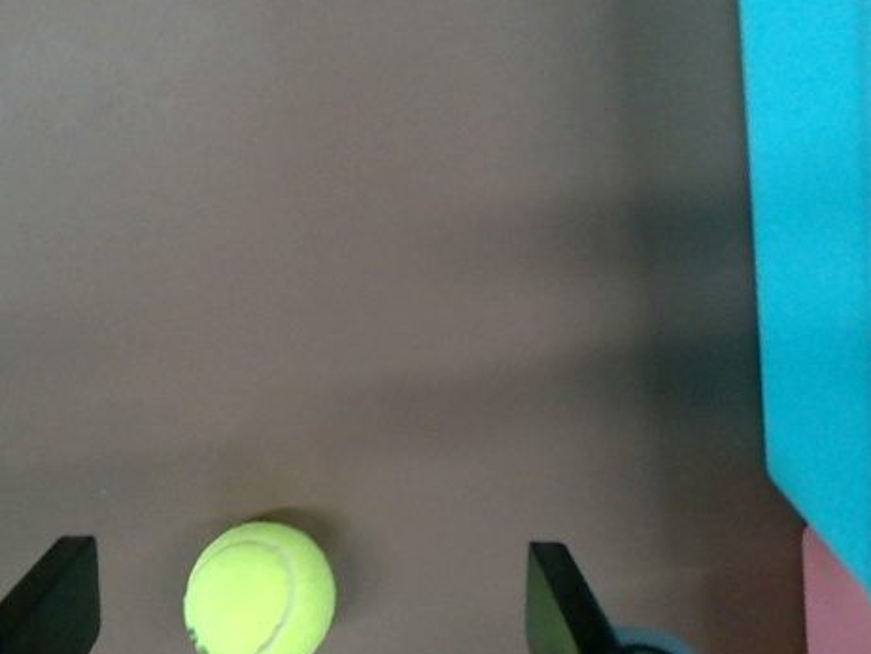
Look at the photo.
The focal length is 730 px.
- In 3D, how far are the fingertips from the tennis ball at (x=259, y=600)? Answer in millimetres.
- 151 mm
